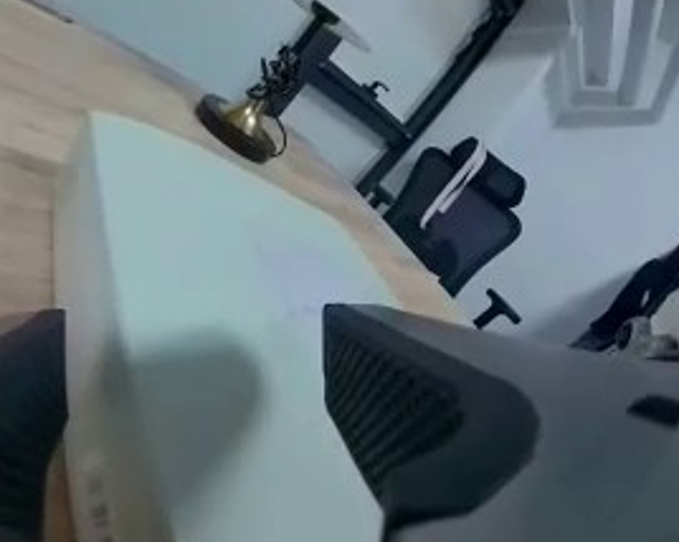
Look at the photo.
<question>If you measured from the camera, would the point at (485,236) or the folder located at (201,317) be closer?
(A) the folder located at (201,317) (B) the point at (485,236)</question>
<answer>(A)</answer>
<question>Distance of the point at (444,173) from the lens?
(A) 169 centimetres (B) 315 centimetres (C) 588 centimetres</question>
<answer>(A)</answer>
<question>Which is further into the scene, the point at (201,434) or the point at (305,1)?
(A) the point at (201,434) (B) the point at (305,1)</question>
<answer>(B)</answer>
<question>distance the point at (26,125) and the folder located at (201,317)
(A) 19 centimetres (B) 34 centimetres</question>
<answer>(A)</answer>
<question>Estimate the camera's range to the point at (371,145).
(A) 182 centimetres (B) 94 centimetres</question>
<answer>(A)</answer>
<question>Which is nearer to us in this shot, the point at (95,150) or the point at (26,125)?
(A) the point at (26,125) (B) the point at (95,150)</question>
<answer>(B)</answer>
